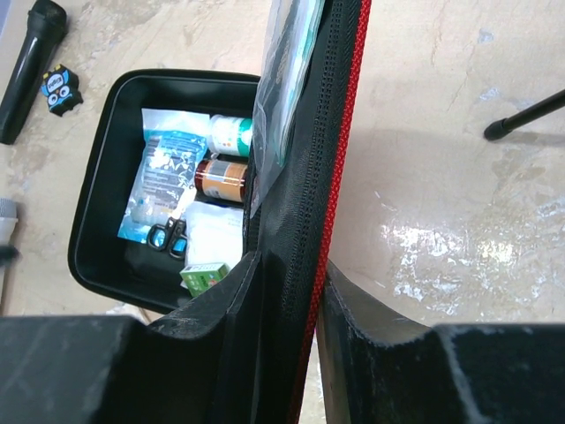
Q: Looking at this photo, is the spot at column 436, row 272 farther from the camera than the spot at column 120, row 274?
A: No.
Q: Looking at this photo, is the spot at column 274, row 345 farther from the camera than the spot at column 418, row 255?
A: No.
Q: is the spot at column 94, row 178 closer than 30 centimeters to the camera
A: No.
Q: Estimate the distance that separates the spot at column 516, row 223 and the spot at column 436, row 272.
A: About 9.3 centimeters.
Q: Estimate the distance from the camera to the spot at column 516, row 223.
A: Close to 34.8 centimeters.
